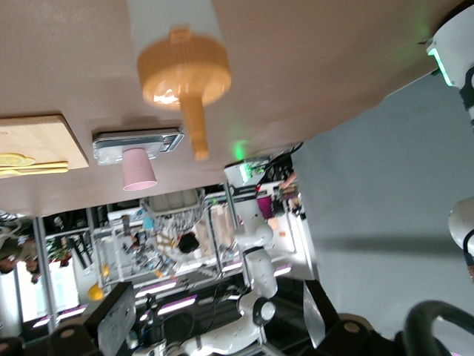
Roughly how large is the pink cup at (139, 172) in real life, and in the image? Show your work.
Real size: about 9.4 cm
Endpoints: (138, 148), (140, 189)
Size in pixels = sqrt((140 - 138)^2 + (189 - 148)^2) = 41 px
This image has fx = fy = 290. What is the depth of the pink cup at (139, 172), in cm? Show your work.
Depth = focal length * real size / size in pixels = 290 * 9.4 / 41 = 66.5 cm
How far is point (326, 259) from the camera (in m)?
2.133
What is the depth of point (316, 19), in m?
0.394
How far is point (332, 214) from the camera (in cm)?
199.0
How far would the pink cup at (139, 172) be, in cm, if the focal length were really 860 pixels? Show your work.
Depth = focal length * real size / size in pixels = 860 * 9.4 / 41 = 197.2 cm
